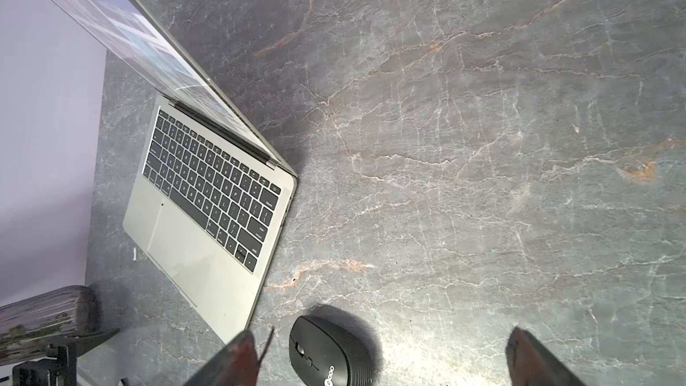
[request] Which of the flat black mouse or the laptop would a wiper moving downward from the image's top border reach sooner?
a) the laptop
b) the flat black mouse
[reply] a
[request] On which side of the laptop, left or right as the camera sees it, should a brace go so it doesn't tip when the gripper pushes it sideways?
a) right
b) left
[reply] b
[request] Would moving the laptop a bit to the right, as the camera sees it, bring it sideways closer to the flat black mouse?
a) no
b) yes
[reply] b
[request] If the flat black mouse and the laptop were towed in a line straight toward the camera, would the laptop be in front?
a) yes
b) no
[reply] b
